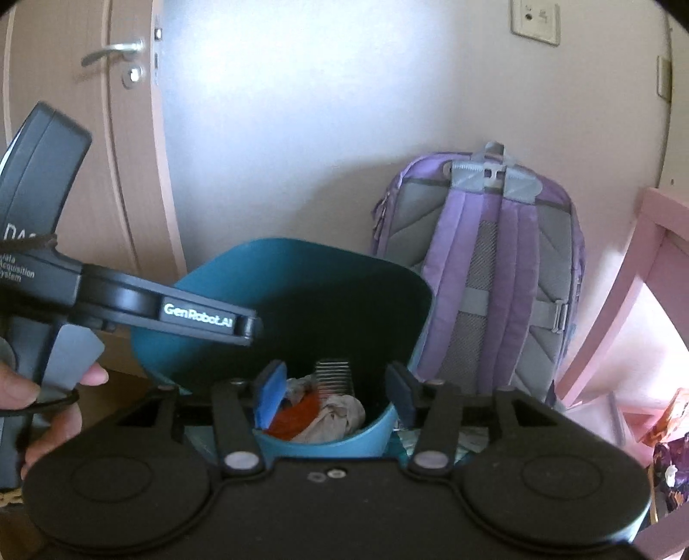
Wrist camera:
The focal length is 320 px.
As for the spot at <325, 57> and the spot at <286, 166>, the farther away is the spot at <286, 166>.
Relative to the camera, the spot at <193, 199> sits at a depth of 673 mm.
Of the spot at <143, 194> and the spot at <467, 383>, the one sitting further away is the spot at <143, 194>.
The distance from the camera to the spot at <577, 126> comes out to 353 mm.
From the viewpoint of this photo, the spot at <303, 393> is 395 mm away.
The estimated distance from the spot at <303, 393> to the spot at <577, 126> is 583 mm.
